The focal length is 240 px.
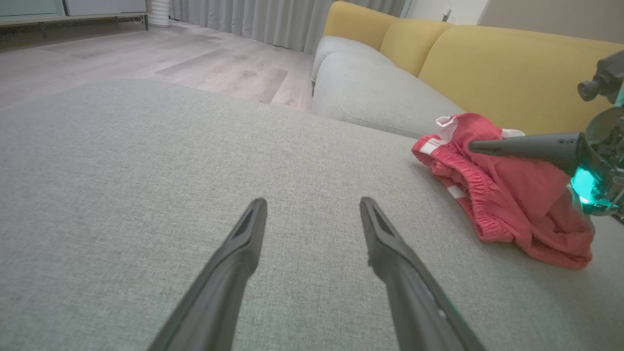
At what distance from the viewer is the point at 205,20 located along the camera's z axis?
10.378ft

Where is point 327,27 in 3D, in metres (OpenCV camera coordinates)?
(0.168, -1.695, 2.500)

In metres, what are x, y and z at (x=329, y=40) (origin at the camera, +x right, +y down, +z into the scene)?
(0.157, -1.301, 2.091)

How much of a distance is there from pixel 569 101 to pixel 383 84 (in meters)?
0.509

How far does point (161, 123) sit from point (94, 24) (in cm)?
297.2

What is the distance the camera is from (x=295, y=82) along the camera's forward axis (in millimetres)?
1961

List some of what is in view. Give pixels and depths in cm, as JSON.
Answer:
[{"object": "garment", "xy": [507, 200], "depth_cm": 21.6}]

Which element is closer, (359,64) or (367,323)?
(367,323)

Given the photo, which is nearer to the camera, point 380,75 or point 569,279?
point 569,279

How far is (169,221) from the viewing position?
17.1cm

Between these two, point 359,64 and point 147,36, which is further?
point 147,36

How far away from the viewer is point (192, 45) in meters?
2.205

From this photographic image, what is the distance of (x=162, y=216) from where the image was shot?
0.172 meters

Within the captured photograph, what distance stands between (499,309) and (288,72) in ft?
7.757

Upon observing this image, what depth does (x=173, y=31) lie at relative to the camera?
99.27 inches

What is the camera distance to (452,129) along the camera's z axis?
0.254m

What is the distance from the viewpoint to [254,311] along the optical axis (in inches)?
5.53

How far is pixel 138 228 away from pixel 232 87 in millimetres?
1574
